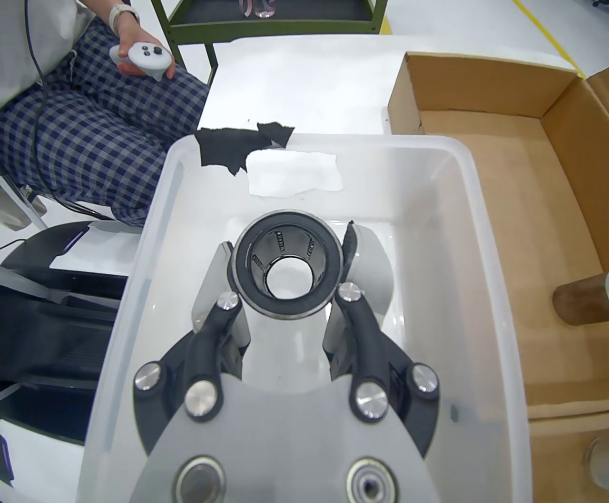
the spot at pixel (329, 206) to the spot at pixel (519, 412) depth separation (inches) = 5
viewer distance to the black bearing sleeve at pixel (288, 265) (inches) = 9
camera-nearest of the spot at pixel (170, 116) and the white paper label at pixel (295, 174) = white paper label at pixel (295, 174)
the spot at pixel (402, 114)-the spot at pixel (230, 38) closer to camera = spot at pixel (402, 114)
